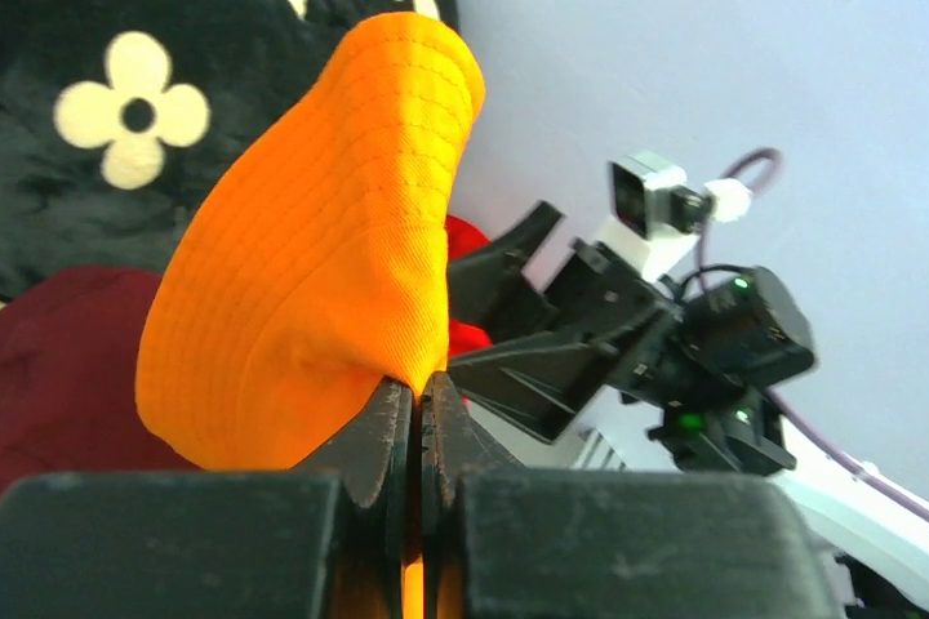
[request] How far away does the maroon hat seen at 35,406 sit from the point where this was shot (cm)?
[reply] 30.2
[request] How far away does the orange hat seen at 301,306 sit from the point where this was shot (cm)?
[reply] 15.1
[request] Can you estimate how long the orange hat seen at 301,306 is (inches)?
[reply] 5.8
